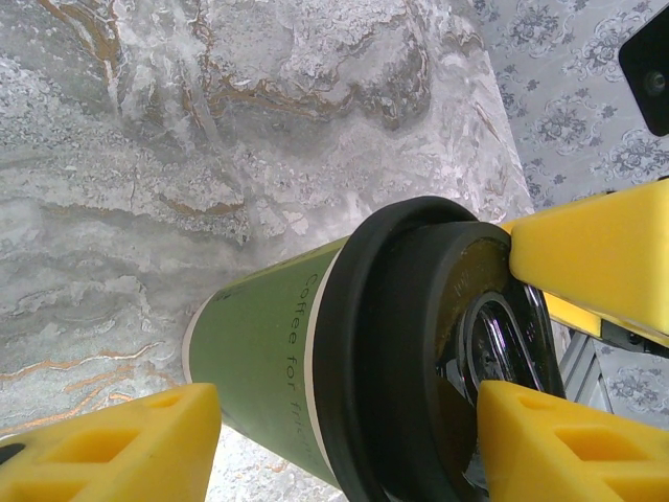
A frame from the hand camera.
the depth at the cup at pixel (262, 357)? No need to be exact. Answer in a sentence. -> It's roughly 110 mm from the lens.
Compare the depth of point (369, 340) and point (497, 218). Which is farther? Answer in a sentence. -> Point (497, 218) is further.
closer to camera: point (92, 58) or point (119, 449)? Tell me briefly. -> point (119, 449)
